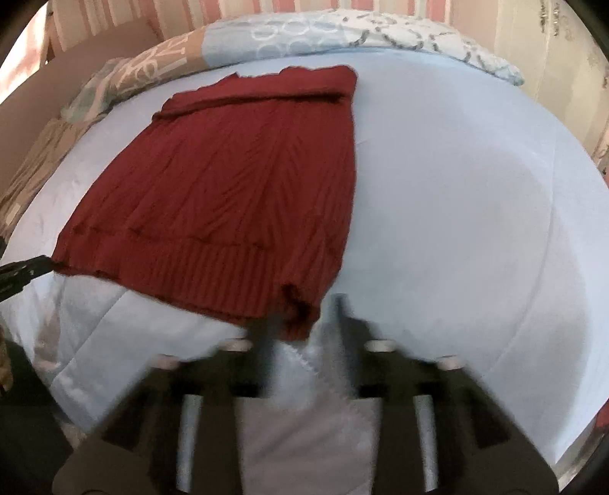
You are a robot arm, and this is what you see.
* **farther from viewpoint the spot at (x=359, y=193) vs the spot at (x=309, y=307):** The spot at (x=359, y=193)
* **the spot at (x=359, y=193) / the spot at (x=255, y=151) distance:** 126 millimeters
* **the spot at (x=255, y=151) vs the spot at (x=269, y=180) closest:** The spot at (x=269, y=180)
